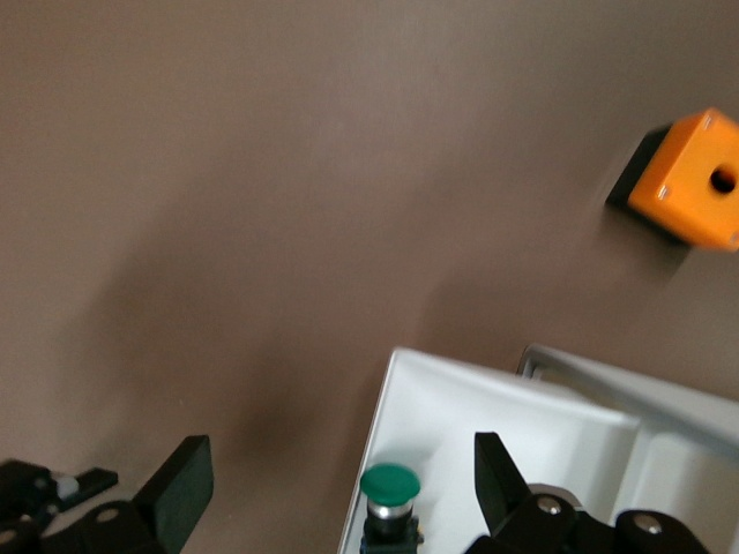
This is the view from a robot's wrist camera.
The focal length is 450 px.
(1) Depth reading at the surface at 218,453?
A. 60.6cm B. 37.7cm C. 97.5cm D. 23.4cm
Solution: B. 37.7cm
(2) Need depth of the surface at 590,389 from the camera.
A. 62.6cm B. 28.8cm C. 13.2cm D. 6.1cm
Solution: B. 28.8cm
(3) So how far is the surface at 113,425 from the surface at 320,96?
A. 32.0cm B. 15.4cm C. 7.4cm
Solution: A. 32.0cm
(4) Tell me the distance from the camera to the surface at 367,157.
A. 36.2cm B. 111.4cm C. 76.6cm D. 52.7cm
Solution: A. 36.2cm
(5) Compute the depth of the surface at 337,254 in camera coordinates.
A. 36.8cm B. 19.3cm
Solution: A. 36.8cm
(6) If I drew a straight line from the surface at 218,453 to the surface at 360,159, how long would it be?
A. 12.6cm B. 27.3cm
Solution: B. 27.3cm
